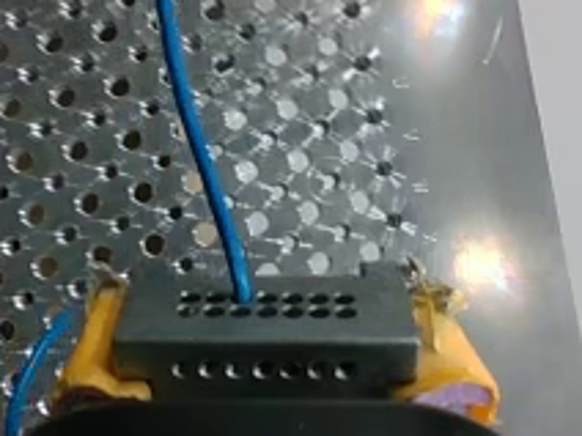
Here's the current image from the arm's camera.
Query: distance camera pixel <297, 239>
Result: Approx. 0.325 m
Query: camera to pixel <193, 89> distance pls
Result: Approx. 0.325 m
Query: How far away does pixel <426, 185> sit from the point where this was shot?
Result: Approx. 0.331 m
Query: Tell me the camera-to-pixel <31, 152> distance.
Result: Approx. 0.320 m
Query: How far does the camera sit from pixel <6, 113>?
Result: Approx. 0.323 m
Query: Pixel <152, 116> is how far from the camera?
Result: Approx. 0.323 m
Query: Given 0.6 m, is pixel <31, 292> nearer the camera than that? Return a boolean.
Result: True
